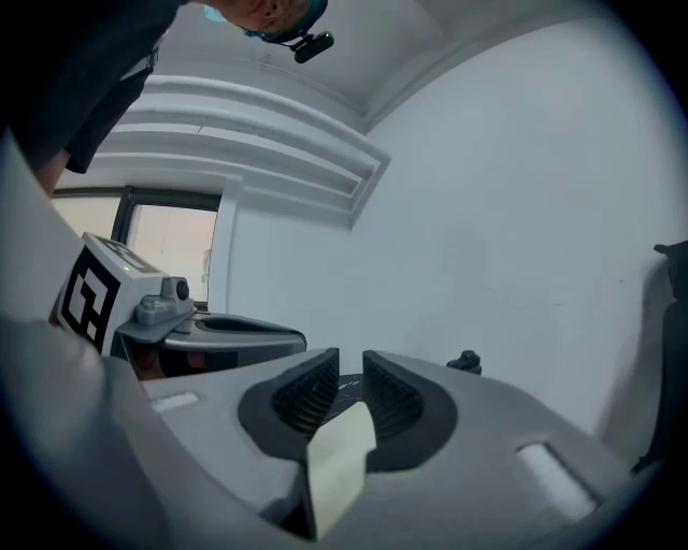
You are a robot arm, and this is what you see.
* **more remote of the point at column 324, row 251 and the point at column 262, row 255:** The point at column 324, row 251.
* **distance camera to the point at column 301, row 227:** 115.8 centimeters.
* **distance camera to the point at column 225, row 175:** 82.5 centimeters.
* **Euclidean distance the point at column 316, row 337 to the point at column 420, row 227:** 102.3 centimeters.
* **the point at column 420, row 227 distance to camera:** 84.1 centimeters.
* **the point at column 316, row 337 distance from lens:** 113.7 centimeters.
